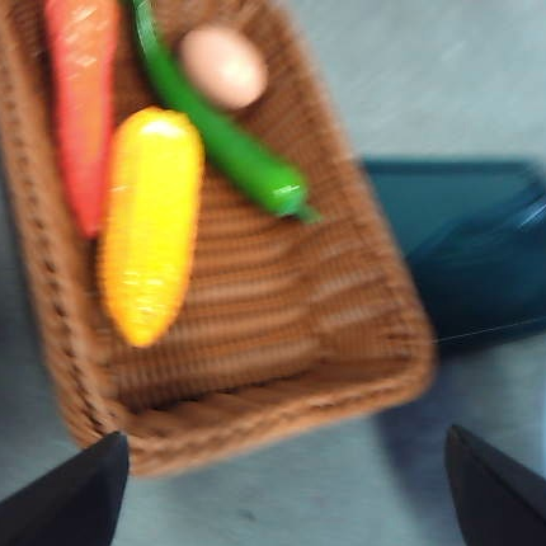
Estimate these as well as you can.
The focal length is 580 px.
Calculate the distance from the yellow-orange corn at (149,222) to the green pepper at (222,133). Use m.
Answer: 0.102 m
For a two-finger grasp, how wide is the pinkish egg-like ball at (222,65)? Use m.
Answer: 0.060 m
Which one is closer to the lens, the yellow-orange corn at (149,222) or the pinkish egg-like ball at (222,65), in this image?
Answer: The yellow-orange corn
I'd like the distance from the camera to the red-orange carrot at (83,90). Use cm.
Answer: 31.3 cm
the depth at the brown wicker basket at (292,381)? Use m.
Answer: 0.333 m
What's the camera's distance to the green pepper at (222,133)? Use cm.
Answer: 36.4 cm
